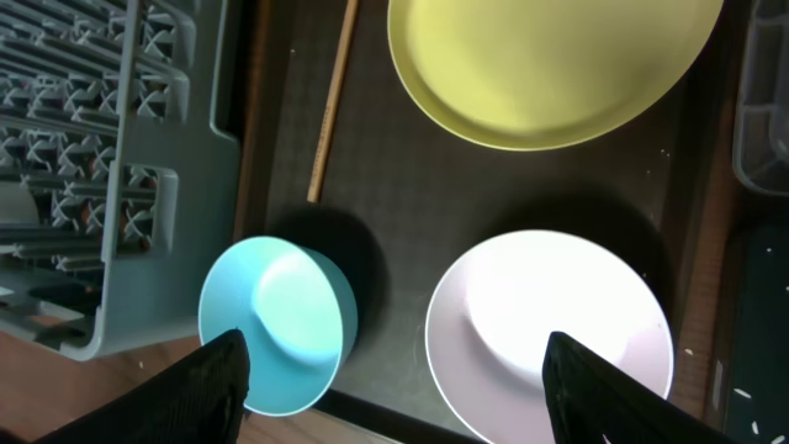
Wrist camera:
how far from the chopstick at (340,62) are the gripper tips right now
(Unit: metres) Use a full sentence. The gap from the gripper tips to the chopstick at (340,62) is around 0.26 metres.
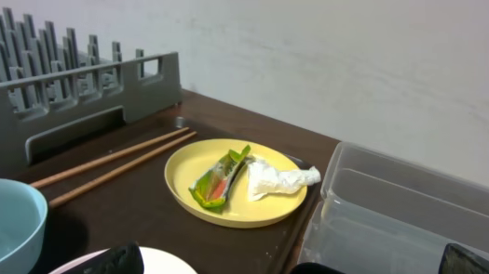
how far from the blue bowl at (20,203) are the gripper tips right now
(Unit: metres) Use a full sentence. The gap from the gripper tips to the blue bowl at (20,203) is around 0.29 metres.
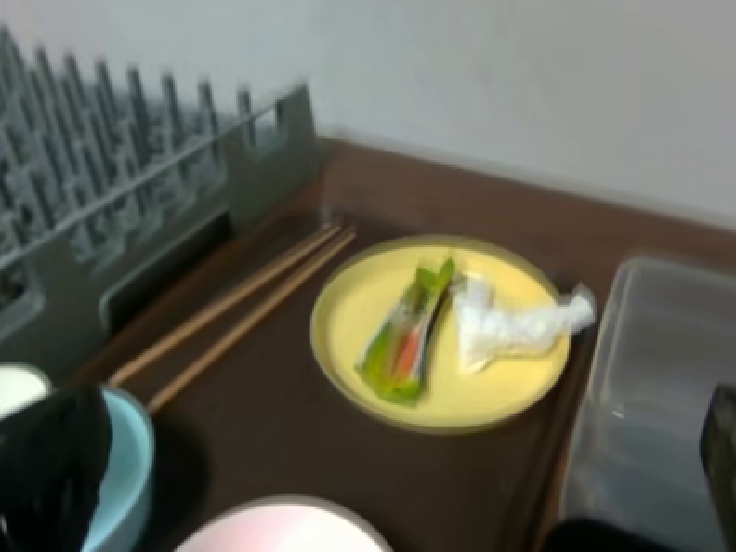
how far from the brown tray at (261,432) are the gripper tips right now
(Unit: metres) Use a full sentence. The gap from the gripper tips to the brown tray at (261,432) is around 0.31 metres.
